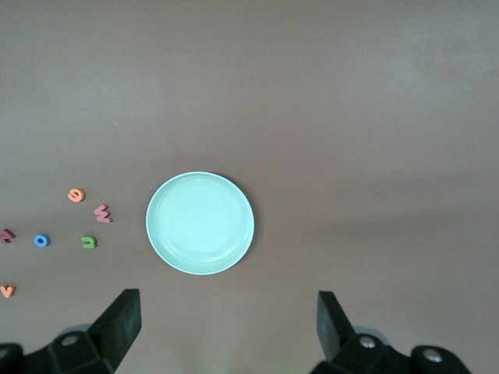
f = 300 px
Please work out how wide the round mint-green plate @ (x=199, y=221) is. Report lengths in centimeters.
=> 19.9 cm
